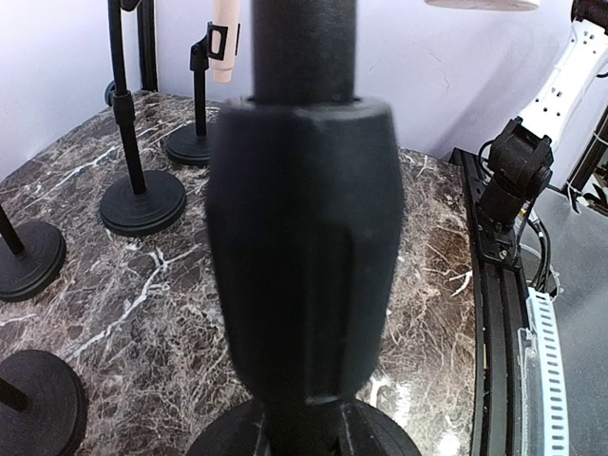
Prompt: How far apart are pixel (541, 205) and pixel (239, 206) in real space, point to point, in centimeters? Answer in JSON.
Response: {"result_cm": 64.7}

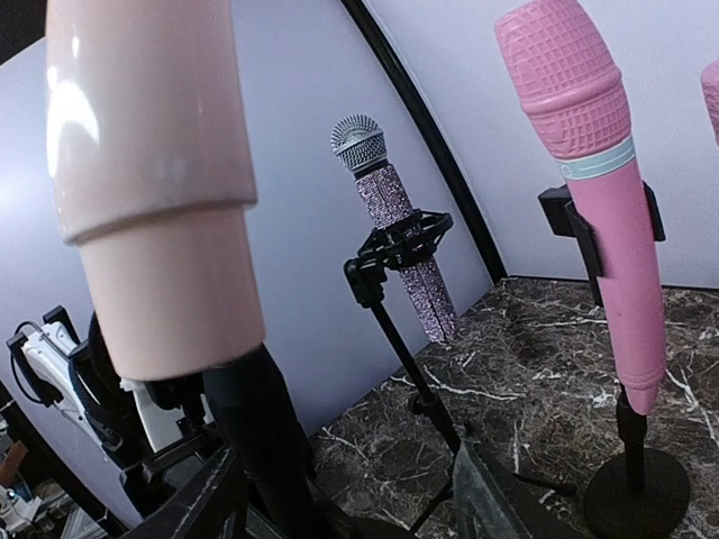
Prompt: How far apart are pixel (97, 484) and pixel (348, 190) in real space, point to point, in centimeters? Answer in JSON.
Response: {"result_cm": 77.1}

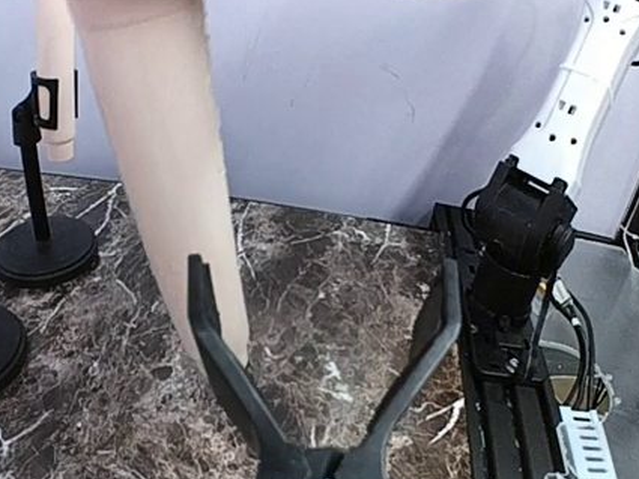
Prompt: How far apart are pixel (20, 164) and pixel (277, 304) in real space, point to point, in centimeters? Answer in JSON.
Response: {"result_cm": 53.3}

